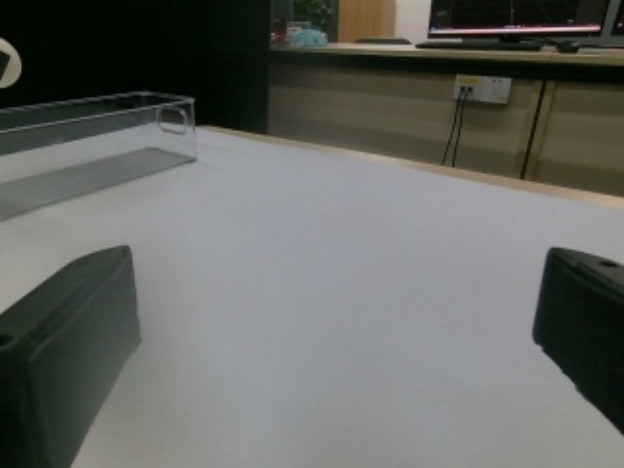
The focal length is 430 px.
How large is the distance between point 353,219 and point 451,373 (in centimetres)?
17.6

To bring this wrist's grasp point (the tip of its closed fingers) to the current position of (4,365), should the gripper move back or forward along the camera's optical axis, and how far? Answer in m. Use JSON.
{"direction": "back", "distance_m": 0.057}

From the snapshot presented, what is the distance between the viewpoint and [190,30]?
1075 mm

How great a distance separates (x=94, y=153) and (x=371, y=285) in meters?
0.29

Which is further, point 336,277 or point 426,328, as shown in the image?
point 336,277

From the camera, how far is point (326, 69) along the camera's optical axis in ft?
5.66

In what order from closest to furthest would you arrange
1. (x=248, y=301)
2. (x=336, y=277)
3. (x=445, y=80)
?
(x=248, y=301) → (x=336, y=277) → (x=445, y=80)

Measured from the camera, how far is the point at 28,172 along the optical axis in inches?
13.68

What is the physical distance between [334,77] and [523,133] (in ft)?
2.42

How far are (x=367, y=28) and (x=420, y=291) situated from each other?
218.5cm

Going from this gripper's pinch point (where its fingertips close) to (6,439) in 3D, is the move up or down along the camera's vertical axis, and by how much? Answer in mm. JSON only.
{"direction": "down", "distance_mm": 23}

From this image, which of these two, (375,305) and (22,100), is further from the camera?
(22,100)

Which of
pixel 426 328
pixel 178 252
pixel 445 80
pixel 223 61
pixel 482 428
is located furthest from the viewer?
pixel 445 80

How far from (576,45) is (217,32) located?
1155 millimetres

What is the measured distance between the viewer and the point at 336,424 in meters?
0.17

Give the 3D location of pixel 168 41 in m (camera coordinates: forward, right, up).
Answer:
(1.036, -0.357, 0.478)

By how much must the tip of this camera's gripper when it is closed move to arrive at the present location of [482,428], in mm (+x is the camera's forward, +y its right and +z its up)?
(62, 65, -73)

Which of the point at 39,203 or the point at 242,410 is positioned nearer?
the point at 242,410

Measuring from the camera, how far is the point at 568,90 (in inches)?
52.29

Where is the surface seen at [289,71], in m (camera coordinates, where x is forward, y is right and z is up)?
(1.821, -0.098, 0.702)

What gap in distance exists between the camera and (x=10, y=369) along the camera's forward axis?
5.6cm

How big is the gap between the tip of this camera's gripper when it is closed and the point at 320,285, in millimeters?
156

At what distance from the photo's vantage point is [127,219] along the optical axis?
1.157 ft

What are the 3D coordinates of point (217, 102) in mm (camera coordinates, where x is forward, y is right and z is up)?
(1209, -273, 379)

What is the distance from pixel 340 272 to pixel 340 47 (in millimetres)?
1633

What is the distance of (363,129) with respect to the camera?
67.97 inches

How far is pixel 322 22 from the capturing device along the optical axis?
2.06 m
